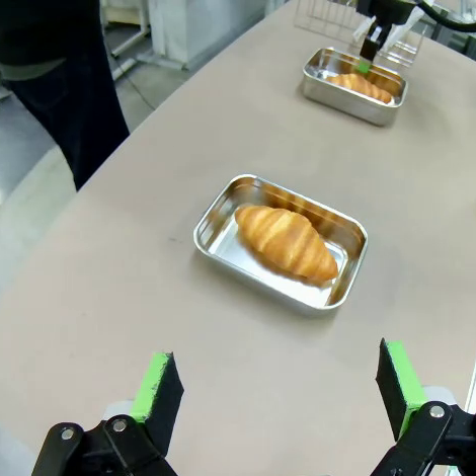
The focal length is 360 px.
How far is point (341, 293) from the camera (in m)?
0.43
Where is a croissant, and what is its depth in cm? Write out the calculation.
Position in the image: (278, 233)
Endpoints: (249, 206), (330, 279)
Apparent size = √((330 - 249)² + (279 - 206)²) = 109 px
True size ≈ 13.7 cm
Depth = focal length · true size / apparent size = 360 · 13.7 / 109 = 45.2 cm
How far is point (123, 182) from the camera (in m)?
0.49
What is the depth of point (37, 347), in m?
0.37
